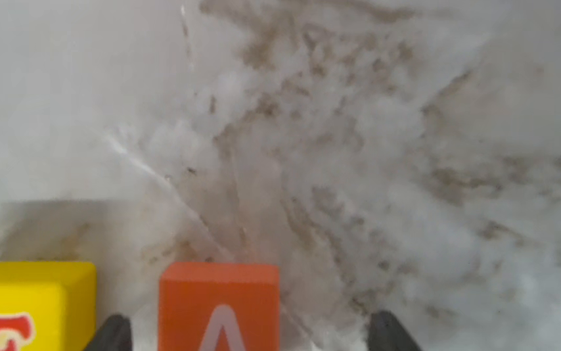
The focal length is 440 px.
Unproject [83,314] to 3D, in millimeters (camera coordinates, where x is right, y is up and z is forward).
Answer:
(-51, -32, 119)

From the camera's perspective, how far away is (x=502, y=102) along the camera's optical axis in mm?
126

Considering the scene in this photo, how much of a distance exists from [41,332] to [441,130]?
11.2 cm

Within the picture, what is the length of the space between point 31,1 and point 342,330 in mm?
123

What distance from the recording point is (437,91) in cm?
12.5

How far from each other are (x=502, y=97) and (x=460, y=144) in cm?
1.7

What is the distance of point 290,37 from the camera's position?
4.82 inches

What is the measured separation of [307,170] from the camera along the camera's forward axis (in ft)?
0.41

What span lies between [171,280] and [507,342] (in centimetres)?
9.0

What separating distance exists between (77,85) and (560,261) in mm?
140

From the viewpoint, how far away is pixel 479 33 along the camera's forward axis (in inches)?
4.88

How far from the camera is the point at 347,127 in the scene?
125mm

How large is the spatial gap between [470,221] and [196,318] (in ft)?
0.25

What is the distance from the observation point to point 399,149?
0.413 feet

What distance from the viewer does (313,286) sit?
0.13 m

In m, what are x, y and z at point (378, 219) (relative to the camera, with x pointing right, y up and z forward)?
(0.026, -0.010, 0.127)

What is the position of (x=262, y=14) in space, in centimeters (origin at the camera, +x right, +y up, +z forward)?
(-0.5, 4.4, 12.2)

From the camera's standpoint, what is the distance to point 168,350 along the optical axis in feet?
0.38
